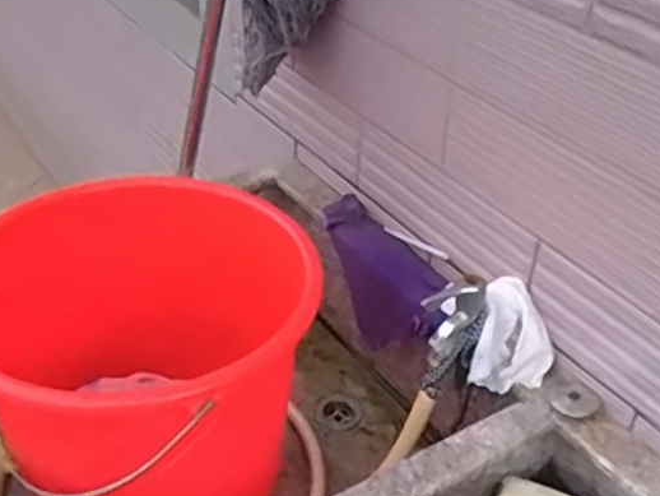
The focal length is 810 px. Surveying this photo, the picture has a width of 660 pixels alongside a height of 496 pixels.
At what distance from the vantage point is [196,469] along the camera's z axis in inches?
30.42

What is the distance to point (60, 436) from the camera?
2.165 feet

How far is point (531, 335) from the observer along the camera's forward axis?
0.79 metres

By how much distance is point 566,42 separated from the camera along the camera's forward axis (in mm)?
671

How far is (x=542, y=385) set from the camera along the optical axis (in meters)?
0.79

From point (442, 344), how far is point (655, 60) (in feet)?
1.02

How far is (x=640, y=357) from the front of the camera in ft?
2.31

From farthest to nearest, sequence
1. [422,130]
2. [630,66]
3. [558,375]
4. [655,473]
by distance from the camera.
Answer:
1. [422,130]
2. [558,375]
3. [655,473]
4. [630,66]

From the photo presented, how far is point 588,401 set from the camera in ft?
2.48

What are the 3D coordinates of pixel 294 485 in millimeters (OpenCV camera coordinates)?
(-41, 278, 946)

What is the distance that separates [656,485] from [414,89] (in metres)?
0.46

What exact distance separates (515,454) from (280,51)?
1.629 feet

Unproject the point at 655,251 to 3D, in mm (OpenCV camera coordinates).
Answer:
(266, 3, 661)

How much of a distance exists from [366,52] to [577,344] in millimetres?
391

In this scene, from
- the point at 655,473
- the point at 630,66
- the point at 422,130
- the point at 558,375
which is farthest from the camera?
the point at 422,130

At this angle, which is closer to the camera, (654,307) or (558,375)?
(654,307)

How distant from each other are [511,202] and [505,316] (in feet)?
0.37

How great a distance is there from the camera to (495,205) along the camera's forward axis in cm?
82.4

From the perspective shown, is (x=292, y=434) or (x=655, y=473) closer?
(x=655, y=473)

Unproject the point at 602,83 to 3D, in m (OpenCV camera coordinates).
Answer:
(0.219, -0.132, 0.658)

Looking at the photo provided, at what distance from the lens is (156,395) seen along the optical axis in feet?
2.06

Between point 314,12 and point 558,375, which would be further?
point 314,12

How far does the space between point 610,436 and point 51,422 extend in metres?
0.49
